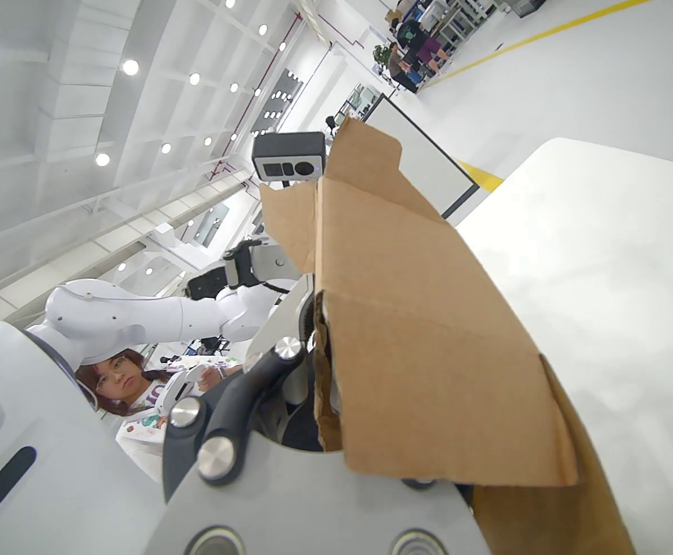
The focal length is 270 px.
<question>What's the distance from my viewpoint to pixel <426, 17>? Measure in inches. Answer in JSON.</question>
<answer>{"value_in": 152.2}</answer>
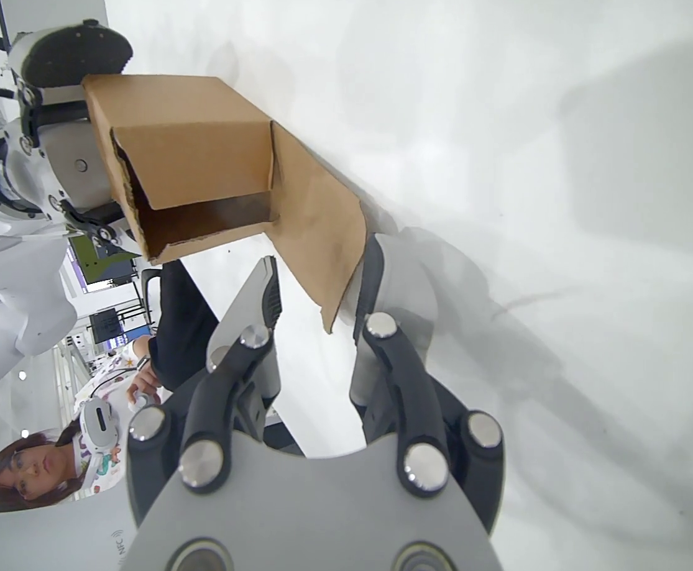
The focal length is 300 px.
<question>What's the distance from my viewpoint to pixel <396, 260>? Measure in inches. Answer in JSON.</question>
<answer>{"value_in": 4.0}</answer>
